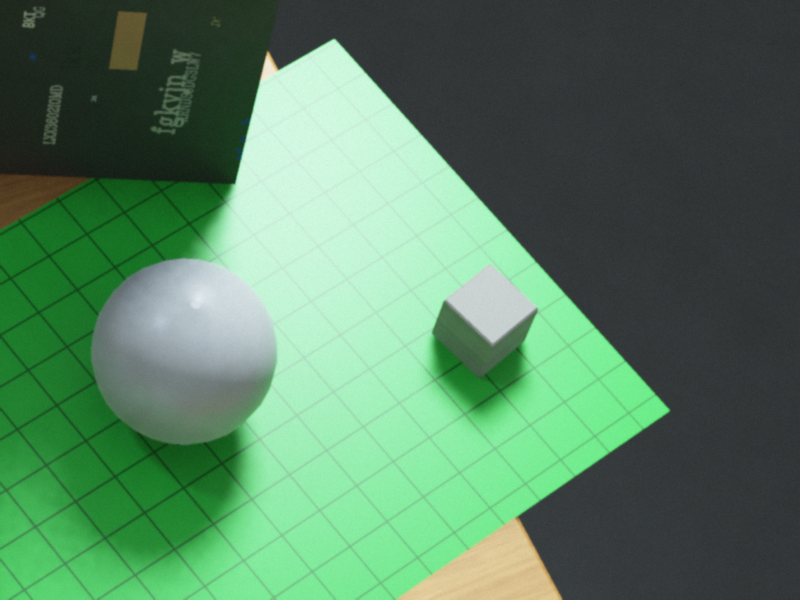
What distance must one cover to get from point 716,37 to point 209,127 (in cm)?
128.5

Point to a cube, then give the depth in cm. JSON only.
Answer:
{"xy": [484, 320], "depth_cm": 109.1}

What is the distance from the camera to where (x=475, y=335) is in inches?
42.93

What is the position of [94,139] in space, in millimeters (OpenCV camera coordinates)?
(-115, -60, 1099)

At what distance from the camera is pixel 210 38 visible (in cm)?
104.8

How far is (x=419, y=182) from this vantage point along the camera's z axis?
1149 millimetres

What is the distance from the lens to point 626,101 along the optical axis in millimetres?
2283

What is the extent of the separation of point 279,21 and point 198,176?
1.15 meters

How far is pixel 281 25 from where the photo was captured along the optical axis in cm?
226.1

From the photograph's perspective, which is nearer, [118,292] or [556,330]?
[118,292]

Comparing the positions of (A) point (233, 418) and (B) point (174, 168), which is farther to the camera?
(B) point (174, 168)

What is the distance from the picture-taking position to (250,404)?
1.04 m

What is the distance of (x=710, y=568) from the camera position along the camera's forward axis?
6.836ft

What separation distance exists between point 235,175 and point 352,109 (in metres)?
0.06

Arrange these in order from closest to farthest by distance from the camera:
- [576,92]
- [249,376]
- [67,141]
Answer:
1. [249,376]
2. [67,141]
3. [576,92]

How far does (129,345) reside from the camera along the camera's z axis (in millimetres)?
1024

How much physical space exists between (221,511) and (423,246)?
14.3 cm

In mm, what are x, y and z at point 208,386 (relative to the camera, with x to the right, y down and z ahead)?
(-67, 30, 1023)
